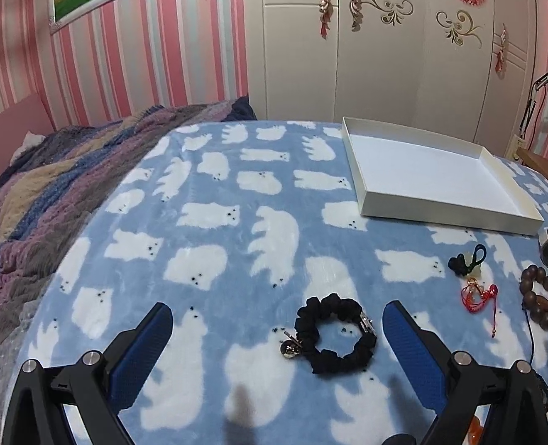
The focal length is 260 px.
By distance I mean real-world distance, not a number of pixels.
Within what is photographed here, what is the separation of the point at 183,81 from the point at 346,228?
71.08 inches

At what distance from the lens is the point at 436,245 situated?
24.3cm

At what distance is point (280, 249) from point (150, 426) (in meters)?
0.19

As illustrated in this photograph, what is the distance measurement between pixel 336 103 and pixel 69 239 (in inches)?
45.30

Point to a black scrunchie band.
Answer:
(334,334)

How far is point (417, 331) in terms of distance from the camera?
3.09 inches

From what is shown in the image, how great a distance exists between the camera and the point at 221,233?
0.852ft

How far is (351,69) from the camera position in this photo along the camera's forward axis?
3.102ft

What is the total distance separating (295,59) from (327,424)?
117.5 centimetres

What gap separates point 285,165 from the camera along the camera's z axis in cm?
35.8

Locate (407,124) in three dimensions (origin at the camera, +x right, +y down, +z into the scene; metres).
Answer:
(0.651, -0.486, 1.071)

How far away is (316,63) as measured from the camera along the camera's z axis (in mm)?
950

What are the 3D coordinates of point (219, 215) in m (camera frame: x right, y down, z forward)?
(-0.060, -0.008, 0.280)

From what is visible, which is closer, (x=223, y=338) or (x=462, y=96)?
(x=223, y=338)

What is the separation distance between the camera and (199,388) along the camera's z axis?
0.15 meters

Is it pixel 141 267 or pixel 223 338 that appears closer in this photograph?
pixel 223 338

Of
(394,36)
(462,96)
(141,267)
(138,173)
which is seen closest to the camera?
(141,267)

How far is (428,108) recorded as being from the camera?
991mm
